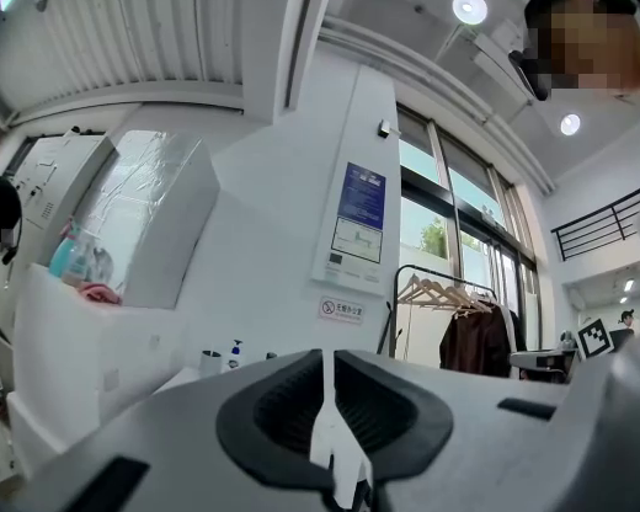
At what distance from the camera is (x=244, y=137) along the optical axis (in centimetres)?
111.8

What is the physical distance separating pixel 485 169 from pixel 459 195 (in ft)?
6.681

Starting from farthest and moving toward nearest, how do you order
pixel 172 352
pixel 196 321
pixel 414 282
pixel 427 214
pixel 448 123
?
pixel 448 123 > pixel 427 214 > pixel 414 282 > pixel 196 321 > pixel 172 352

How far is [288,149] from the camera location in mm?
1170

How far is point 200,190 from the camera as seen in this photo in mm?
745

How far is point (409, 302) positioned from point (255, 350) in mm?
937

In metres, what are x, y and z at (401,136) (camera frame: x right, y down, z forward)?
(1.232, -1.848, 2.423)

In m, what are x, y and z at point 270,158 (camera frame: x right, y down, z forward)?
(-0.324, -0.634, 1.112)

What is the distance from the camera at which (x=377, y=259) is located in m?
1.047

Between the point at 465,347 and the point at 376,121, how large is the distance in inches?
82.02

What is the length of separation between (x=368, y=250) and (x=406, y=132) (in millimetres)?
2698

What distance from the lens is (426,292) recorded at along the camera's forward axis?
40.20 inches

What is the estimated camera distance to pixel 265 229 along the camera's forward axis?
969 millimetres

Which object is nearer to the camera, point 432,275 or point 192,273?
point 192,273

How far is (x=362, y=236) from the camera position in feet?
3.496

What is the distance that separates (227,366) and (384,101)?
9.041 feet

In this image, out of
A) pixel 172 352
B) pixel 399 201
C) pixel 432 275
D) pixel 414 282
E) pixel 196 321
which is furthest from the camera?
pixel 399 201

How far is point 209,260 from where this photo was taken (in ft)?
2.783

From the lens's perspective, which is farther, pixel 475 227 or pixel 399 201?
pixel 475 227

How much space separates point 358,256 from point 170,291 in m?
0.941

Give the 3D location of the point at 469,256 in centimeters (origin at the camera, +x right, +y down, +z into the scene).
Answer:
(178.3, -0.4, 185.2)

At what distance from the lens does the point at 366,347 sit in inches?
36.23

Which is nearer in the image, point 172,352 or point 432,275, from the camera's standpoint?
point 172,352
